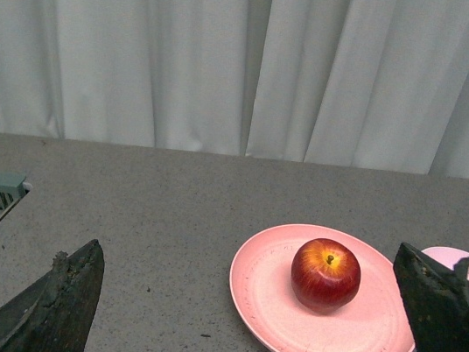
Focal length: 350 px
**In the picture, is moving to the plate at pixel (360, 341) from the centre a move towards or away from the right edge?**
towards

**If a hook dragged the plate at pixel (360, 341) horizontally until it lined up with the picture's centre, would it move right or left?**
left

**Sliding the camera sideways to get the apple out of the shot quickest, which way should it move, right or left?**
left

